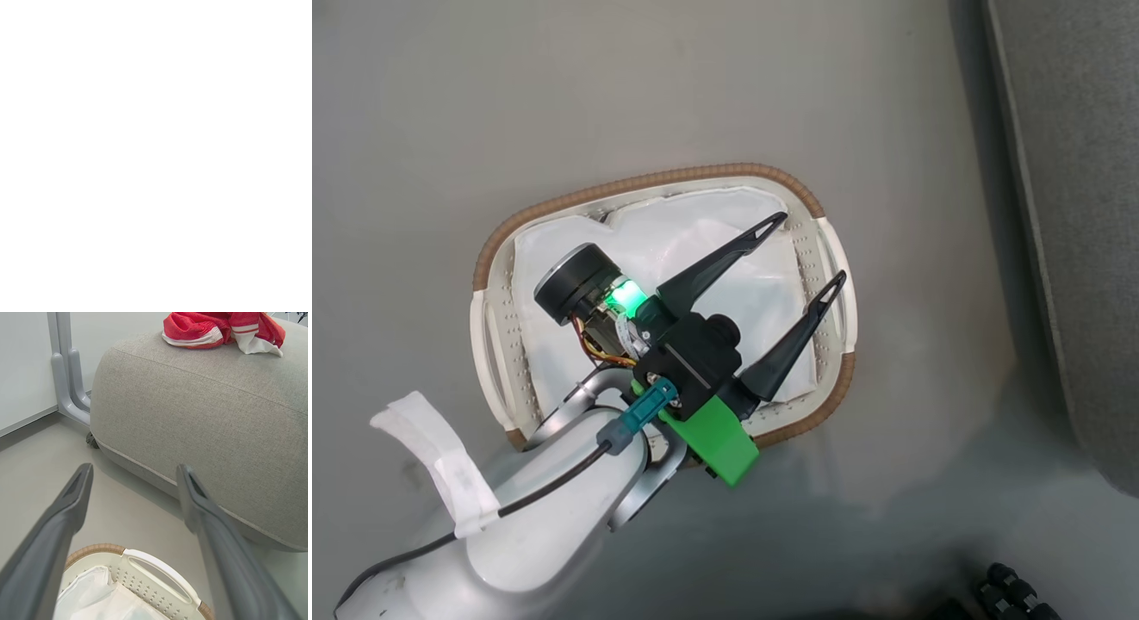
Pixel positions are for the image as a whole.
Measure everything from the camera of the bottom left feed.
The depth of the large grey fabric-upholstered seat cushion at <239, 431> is 33.4 centimeters.
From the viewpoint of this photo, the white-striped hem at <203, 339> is 35.4 centimeters away.
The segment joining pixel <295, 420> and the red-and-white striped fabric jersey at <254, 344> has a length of 16.3 centimeters.
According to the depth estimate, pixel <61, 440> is 63.5 centimeters from the camera.
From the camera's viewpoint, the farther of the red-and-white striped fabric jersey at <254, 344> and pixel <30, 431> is pixel <30, 431>.
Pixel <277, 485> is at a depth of 34.7 centimeters.
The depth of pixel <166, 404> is 36.3 centimeters.
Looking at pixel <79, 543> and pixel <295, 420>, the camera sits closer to pixel <295, 420>.
